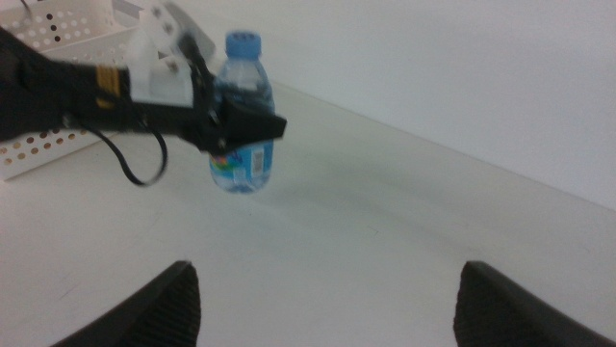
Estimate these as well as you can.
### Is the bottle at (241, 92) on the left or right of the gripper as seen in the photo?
left

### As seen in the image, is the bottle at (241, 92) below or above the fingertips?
above

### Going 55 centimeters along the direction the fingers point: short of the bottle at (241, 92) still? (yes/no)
no

